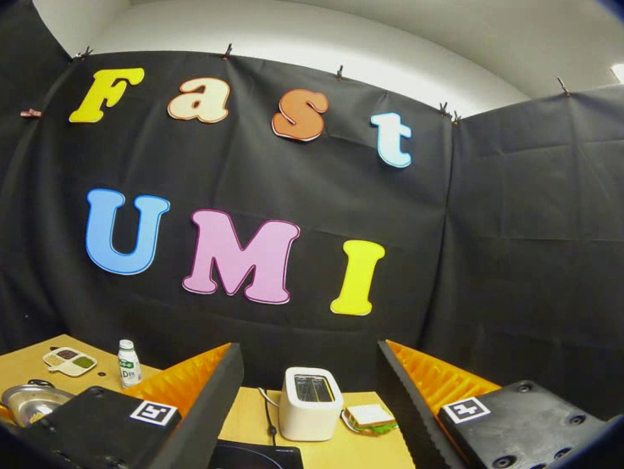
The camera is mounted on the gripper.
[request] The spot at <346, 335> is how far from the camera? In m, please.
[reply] Roughly 0.968 metres from the viewpoint.
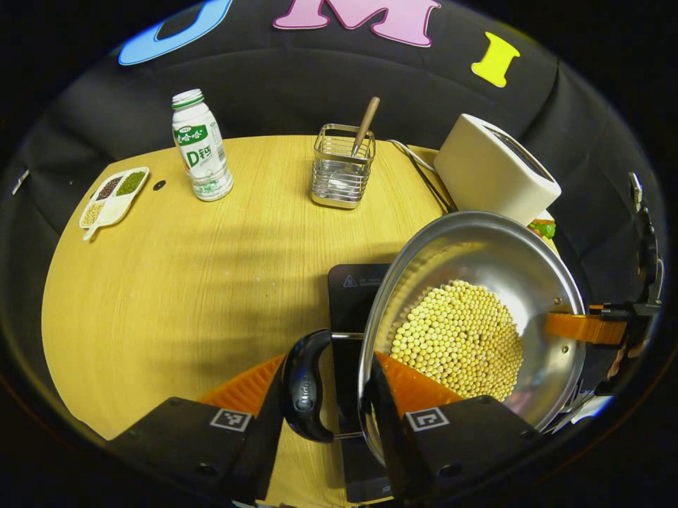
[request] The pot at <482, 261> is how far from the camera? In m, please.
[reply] Roughly 0.209 metres from the viewpoint.
